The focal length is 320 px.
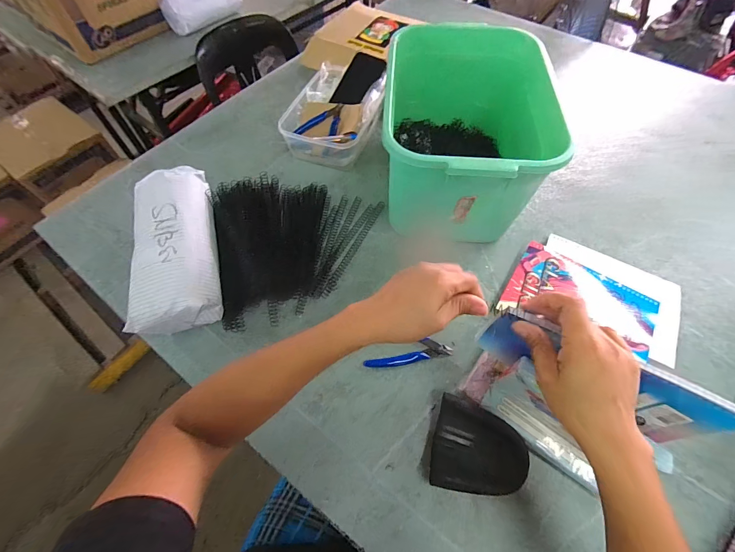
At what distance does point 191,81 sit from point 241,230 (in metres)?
1.264

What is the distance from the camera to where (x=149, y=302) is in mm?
424

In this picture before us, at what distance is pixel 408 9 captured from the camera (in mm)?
1023

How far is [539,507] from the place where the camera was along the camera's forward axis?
376mm

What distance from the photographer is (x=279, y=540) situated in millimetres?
463

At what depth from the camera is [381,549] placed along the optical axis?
1.186 ft

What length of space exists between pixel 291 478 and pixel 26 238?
233.2cm

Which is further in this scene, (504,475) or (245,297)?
(245,297)

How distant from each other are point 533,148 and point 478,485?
1.531ft

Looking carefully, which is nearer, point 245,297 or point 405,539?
point 405,539

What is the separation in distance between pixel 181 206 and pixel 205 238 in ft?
0.201

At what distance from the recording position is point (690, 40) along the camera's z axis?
5.470ft

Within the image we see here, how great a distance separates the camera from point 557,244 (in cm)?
52.8

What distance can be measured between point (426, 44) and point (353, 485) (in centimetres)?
73.3

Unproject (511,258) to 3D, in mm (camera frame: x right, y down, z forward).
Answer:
(240, -29, 540)

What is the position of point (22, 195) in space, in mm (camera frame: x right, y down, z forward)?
(-1840, -427, 1732)

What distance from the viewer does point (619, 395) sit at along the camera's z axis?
0.781 ft

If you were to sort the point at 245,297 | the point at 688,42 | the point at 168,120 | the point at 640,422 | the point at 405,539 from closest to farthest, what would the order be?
the point at 640,422, the point at 405,539, the point at 245,297, the point at 168,120, the point at 688,42

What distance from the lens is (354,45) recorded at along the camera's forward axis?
744mm

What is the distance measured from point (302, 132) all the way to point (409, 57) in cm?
25.3

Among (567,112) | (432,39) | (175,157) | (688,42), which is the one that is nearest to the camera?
(432,39)

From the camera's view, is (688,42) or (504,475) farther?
(688,42)

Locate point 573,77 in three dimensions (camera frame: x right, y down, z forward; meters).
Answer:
(0.526, -0.506, 0.828)
